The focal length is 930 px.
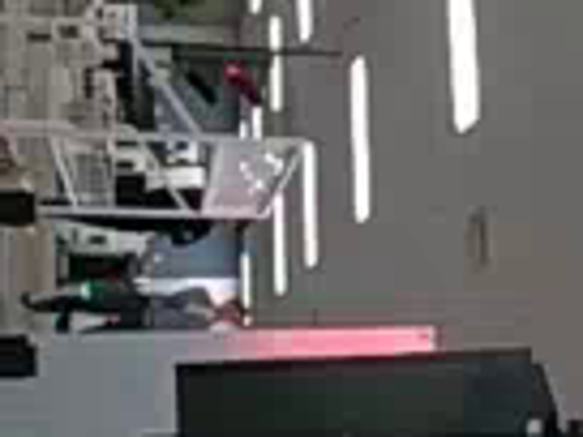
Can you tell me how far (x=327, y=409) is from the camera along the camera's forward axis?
1666mm

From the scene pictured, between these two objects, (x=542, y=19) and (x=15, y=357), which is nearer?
(x=15, y=357)

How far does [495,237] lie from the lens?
13.787 ft

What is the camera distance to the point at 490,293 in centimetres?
420.9

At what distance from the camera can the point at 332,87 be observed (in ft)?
24.092

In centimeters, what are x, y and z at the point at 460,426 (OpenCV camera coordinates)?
(30.4, 37.5, 166.3)

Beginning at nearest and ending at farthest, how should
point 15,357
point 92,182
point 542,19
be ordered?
point 15,357 < point 92,182 < point 542,19

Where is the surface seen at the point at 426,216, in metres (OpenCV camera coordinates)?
(0.741, -0.008, 5.141)

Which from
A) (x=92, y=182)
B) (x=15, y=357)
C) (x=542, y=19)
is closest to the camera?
(x=15, y=357)

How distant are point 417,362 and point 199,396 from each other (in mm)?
422

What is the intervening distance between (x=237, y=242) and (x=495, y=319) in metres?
3.030

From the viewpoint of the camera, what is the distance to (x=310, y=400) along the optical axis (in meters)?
1.675

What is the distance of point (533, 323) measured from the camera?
12.381 feet

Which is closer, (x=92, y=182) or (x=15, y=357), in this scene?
(x=15, y=357)

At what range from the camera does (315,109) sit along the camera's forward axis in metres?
7.400

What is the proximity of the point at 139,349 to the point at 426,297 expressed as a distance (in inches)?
114.61

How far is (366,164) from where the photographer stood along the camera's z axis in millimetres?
6391

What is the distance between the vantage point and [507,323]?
402.1 centimetres

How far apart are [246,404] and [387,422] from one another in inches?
10.04

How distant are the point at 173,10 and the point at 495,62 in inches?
126.61

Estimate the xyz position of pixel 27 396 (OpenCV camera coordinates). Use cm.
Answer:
(-67.4, 45.6, 234.5)

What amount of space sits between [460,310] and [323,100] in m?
3.180
